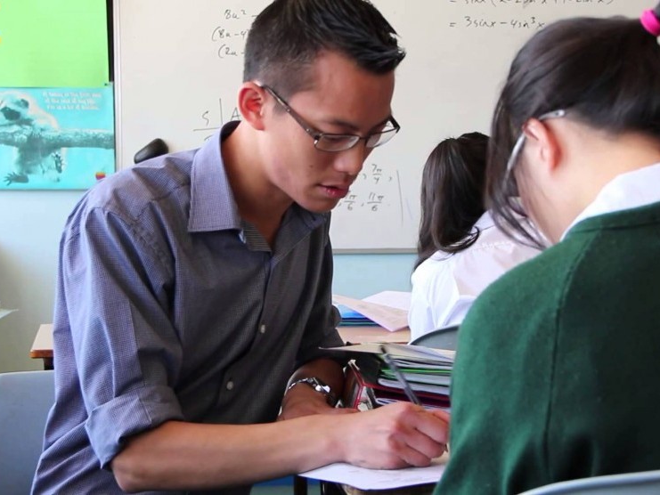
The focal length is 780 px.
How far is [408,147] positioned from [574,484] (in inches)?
112

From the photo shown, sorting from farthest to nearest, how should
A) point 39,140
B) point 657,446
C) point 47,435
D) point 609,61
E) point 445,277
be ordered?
point 39,140, point 445,277, point 47,435, point 609,61, point 657,446

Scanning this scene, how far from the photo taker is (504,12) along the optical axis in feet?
11.2

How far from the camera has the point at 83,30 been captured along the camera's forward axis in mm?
3187

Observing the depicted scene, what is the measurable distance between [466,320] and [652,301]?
0.17 metres

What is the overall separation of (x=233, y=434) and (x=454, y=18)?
267 cm

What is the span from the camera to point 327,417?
3.63 feet

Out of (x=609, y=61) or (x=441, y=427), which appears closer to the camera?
(x=609, y=61)

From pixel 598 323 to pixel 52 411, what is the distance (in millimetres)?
910

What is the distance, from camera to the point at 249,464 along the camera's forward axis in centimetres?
109

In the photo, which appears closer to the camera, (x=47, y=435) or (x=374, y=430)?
(x=374, y=430)

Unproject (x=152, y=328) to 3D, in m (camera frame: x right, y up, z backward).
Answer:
(-0.26, -0.12, -1.14)

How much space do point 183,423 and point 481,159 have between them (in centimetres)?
127

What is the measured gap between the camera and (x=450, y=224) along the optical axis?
6.65ft

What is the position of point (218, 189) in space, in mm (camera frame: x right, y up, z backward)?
(-182, 96, -1278)

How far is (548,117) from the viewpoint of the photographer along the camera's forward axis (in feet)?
2.66

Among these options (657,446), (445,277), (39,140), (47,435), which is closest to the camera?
(657,446)

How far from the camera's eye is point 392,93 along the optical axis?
49.8 inches

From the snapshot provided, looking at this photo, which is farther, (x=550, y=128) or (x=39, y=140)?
(x=39, y=140)

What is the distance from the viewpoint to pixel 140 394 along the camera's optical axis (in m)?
1.08

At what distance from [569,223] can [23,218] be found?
2835mm

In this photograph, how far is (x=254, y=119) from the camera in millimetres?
1302

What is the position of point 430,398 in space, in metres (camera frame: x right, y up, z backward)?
(0.15, -0.23, -1.20)
